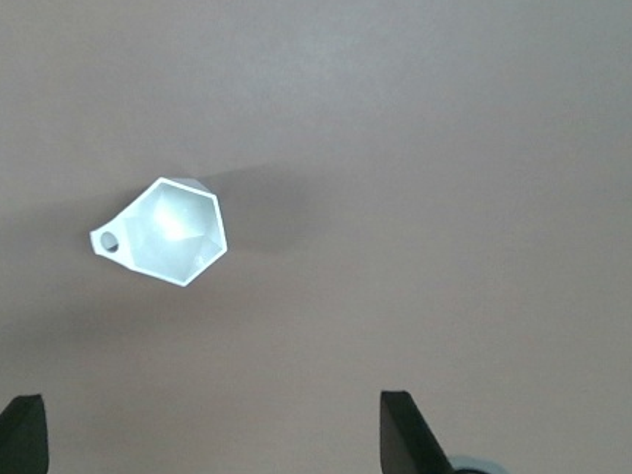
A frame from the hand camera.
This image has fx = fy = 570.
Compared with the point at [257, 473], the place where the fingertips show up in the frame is higher.
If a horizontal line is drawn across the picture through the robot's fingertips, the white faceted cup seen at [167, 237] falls above it.
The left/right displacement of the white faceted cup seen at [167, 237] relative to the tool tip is 2.4 inches to the left.
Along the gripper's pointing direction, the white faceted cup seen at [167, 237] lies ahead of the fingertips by 14.0 inches.
